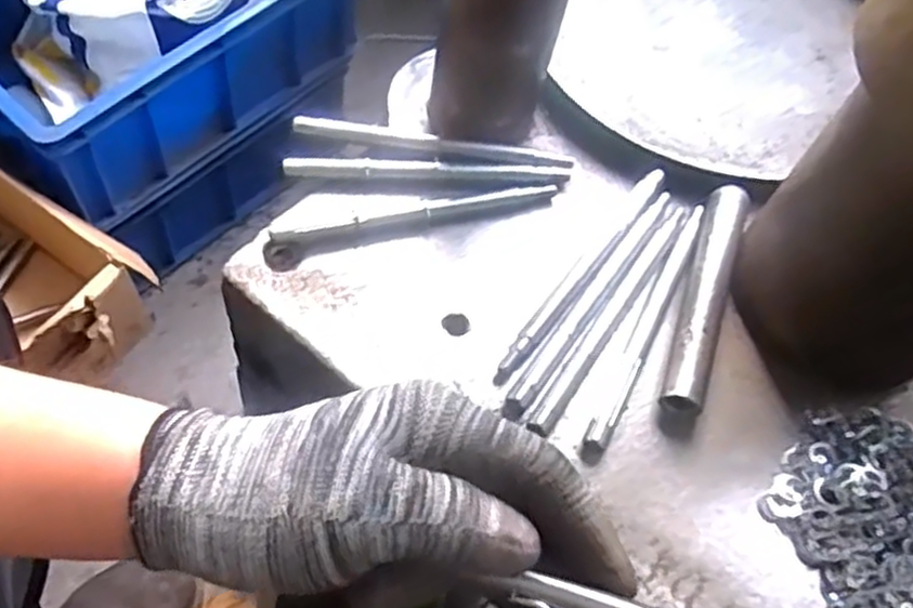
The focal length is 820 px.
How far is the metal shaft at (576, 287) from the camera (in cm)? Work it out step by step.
Edge pixels: (659, 170), (495, 384)
Physical size ≈ 14.6 cm
Size in the image = √((659 − 495)² + (384 − 170)²) = 270 px
Depth = focal length × physical size / size in the image = 820 × 14.6 / 270 = 44.3 cm
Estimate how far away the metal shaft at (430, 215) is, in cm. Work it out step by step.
Edge pixels: (269, 240), (558, 190)
Physical size ≈ 16.3 cm
Size in the image = √((558 − 269)² + (240 − 190)²) = 293 px
Depth = focal length × physical size / size in the image = 820 × 16.3 / 293 = 45.6 cm
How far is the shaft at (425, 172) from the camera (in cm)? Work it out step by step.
Edge pixels: (283, 168), (570, 173)
Physical size ≈ 16.5 cm
Size in the image = √((570 − 283)² + (173 − 168)²) = 287 px
Depth = focal length × physical size / size in the image = 820 × 16.5 / 287 = 47.1 cm
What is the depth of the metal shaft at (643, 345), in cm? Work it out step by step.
Edge pixels: (703, 207), (590, 454)
Physical size ≈ 14.3 cm
Size in the image = √((703 − 590)² + (454 − 207)²) = 272 px
Depth = focal length × physical size / size in the image = 820 × 14.3 / 272 = 43.1 cm
